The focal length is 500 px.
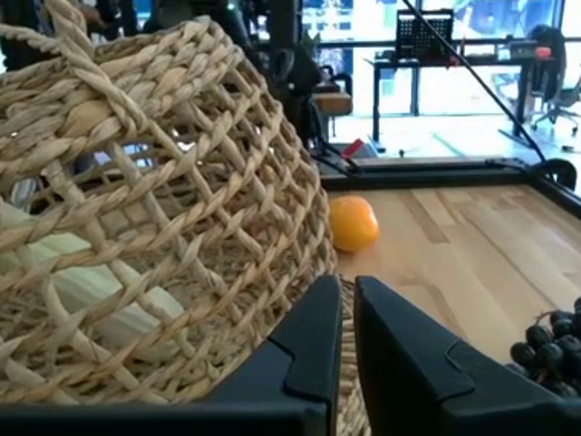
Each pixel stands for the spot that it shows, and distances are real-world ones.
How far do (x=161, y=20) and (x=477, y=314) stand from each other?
1.229 ft

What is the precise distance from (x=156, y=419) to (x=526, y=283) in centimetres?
47.9

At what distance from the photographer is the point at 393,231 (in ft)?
1.93

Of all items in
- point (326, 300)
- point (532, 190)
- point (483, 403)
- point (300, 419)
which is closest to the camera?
point (300, 419)

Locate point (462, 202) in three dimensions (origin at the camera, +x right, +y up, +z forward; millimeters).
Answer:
(236, 21, 672)

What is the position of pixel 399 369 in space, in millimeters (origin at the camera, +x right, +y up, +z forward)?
(16, -22, 72)

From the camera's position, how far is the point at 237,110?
16.7 centimetres

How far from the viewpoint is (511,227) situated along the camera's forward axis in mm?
584

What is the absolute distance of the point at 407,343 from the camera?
7.3 centimetres

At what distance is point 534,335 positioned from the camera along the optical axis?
0.33 m

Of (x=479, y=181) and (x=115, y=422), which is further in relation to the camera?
(x=479, y=181)

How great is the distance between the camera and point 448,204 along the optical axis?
674 millimetres

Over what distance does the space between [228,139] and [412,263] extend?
38.0cm

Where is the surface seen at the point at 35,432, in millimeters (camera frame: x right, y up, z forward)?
(-18, -15, 35)

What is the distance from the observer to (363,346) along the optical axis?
0.09 metres

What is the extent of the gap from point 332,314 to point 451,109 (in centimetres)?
380.4

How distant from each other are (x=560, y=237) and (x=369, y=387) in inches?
21.10

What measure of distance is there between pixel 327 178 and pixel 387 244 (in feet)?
0.74

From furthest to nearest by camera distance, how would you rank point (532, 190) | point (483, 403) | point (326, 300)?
point (532, 190) → point (326, 300) → point (483, 403)

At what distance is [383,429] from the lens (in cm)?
8.2

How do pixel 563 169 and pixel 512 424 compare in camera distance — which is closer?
pixel 512 424

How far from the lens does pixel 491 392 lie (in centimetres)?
5.8
